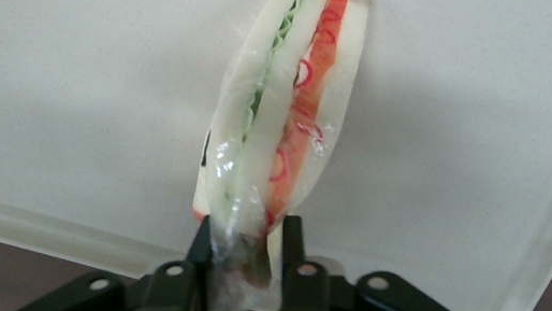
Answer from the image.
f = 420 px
<question>which way in the cam pic up or down so the jaws face the sandwich at pixel (285, 94)
[A] up [B] down</question>
<answer>A</answer>
<question>You're trying to reach the cream tray at pixel (68, 1). Move left or right?
[A] right [B] left</question>
<answer>B</answer>
<question>Tell me the distance from the viewpoint to the cream tray at pixel (68, 1).
[A] 212.4 centimeters [B] 99.6 centimeters [C] 46.7 centimeters [D] 21.9 centimeters</question>
<answer>D</answer>
<question>Looking at the image, how far left or right of the fingertips is the sandwich at pixel (285, 94)?</question>
<answer>right 1.2 centimeters</answer>
<question>Need the vertical delta between the gripper's pointing axis and the cream tray at pixel (68, 1) in gripper coordinates.
[A] down 9.5 centimeters [B] up 9.5 centimeters</question>
<answer>B</answer>
